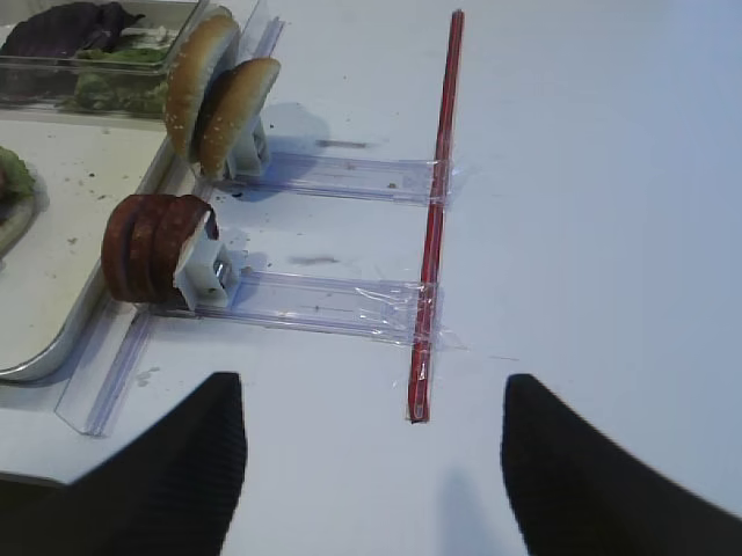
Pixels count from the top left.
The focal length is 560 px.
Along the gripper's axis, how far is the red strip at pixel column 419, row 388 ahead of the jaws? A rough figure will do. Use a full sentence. In the pointing direction, the distance still to close between the jaws and the red strip at pixel column 419, row 388 is 6 inches.
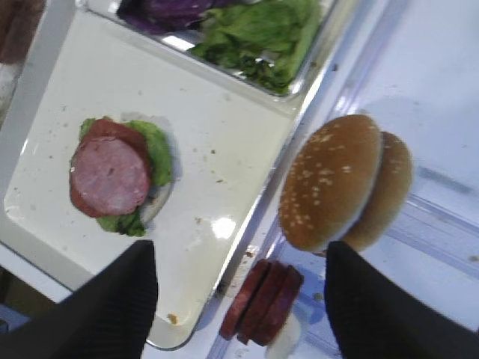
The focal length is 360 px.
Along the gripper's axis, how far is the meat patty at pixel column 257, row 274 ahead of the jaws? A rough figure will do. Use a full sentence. In the pointing direction, the distance still to close between the jaws and the meat patty at pixel column 257, row 274 is 4 inches.
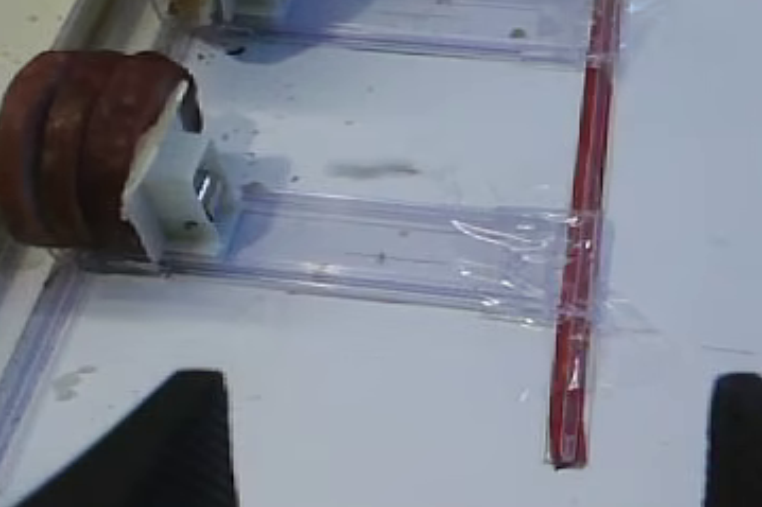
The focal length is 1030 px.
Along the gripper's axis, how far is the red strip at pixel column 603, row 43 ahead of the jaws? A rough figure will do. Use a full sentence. In the pointing direction, the distance still to close between the jaws and the red strip at pixel column 603, row 43 is 11 inches.
